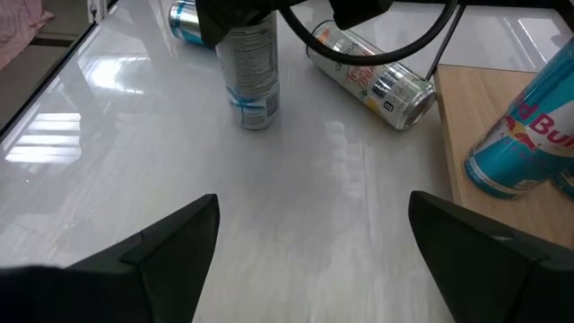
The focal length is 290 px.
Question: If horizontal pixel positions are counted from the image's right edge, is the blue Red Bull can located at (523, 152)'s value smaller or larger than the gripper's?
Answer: Smaller.

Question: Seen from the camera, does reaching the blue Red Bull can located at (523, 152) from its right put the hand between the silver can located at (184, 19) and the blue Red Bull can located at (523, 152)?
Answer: No.

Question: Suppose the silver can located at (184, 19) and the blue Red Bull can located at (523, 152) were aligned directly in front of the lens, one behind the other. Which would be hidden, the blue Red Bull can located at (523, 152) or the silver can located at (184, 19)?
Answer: The silver can.

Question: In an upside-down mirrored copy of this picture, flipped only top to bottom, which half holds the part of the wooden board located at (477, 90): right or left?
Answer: Right.

